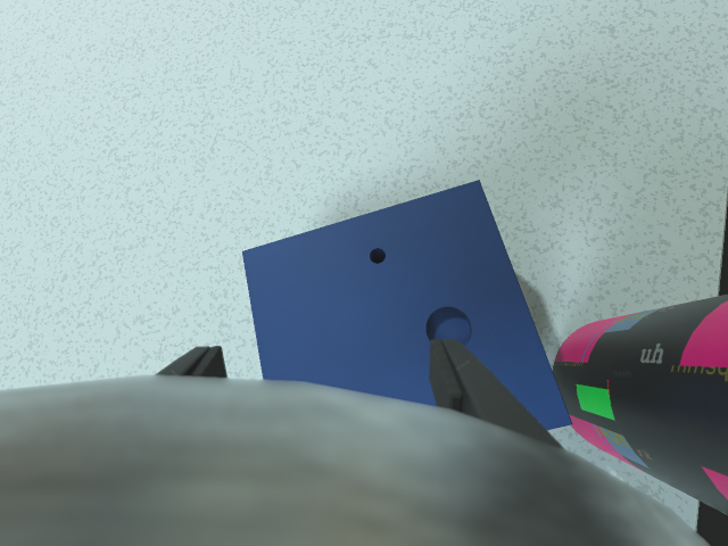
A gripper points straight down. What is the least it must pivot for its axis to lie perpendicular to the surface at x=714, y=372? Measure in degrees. approx. 90 deg
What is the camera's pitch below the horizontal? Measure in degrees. approx. 74 deg
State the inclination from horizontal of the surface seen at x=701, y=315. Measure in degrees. approx. 90 deg
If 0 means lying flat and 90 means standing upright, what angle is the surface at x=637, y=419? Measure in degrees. approx. 90 deg
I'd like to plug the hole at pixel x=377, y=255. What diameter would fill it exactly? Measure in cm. approx. 0.7 cm
